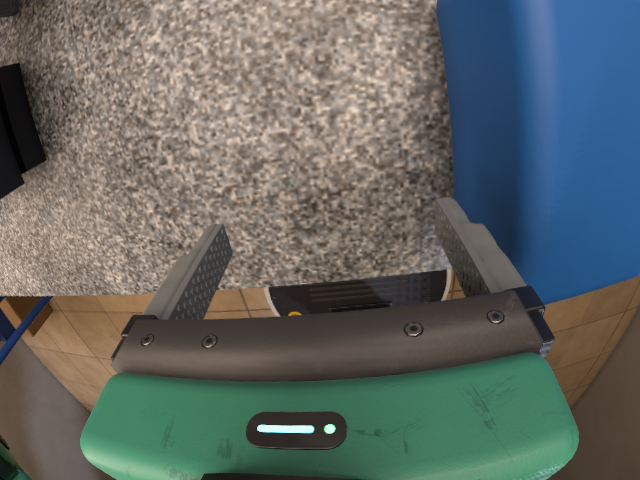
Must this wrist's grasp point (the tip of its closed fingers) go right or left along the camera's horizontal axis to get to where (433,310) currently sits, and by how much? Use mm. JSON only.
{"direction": "right", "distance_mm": 23}

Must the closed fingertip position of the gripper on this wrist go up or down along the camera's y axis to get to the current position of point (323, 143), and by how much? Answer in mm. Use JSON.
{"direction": "up", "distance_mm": 63}

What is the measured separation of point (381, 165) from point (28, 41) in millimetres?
353

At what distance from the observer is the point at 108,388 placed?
0.205 ft

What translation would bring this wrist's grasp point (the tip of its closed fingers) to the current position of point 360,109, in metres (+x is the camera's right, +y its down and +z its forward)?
(0.024, -0.085, 0.046)

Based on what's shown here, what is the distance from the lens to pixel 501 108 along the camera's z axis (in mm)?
119

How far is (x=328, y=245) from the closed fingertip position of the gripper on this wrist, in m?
0.108

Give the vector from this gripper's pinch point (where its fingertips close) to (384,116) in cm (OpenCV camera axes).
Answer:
(4.1, -8.1, 4.7)

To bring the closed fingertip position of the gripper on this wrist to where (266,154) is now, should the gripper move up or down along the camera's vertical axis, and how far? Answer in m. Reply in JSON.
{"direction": "up", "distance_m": 0.057}

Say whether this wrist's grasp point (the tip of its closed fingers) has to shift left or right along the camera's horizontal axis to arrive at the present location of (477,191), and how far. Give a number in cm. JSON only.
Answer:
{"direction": "right", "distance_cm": 9.0}

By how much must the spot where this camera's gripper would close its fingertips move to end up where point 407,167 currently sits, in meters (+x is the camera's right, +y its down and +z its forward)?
(0.062, -0.048, 0.067)

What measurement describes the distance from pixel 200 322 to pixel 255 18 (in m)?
0.198

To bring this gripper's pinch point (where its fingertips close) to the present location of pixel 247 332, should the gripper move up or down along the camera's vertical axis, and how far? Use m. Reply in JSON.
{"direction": "down", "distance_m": 0.030}

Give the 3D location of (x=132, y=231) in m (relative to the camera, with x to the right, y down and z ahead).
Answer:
(-0.183, -0.008, 0.274)

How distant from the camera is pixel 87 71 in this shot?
0.628ft

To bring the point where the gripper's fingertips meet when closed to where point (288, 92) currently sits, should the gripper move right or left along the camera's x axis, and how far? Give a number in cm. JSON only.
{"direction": "left", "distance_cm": 2.7}

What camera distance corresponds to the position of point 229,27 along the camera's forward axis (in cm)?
18.1

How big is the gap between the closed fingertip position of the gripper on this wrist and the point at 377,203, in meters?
0.096

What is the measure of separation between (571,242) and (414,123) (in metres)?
0.136

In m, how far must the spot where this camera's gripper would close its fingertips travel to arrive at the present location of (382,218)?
0.103
